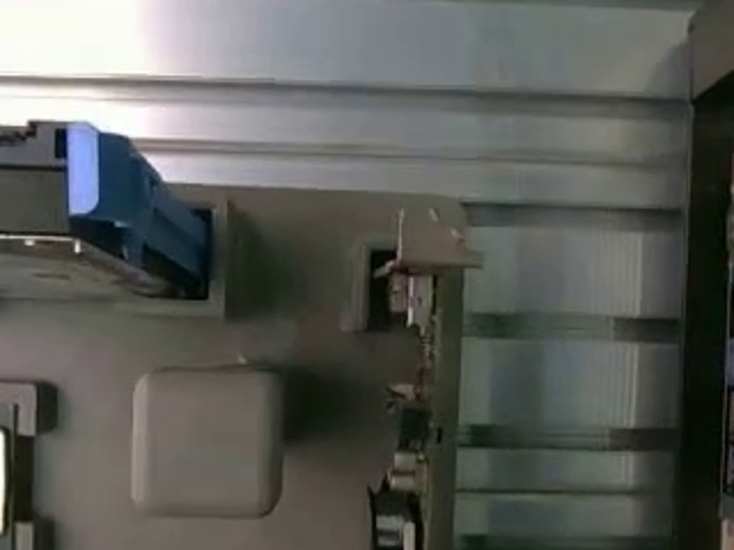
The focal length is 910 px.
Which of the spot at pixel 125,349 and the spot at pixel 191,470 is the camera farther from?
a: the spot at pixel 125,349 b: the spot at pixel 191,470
a: the spot at pixel 125,349
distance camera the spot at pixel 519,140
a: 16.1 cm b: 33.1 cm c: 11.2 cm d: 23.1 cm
b: 33.1 cm
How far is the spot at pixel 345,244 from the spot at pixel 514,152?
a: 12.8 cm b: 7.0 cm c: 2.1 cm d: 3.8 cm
b: 7.0 cm
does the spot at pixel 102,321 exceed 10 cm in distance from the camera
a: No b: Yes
b: Yes
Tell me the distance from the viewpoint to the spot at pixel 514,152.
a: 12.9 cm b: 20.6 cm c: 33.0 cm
c: 33.0 cm
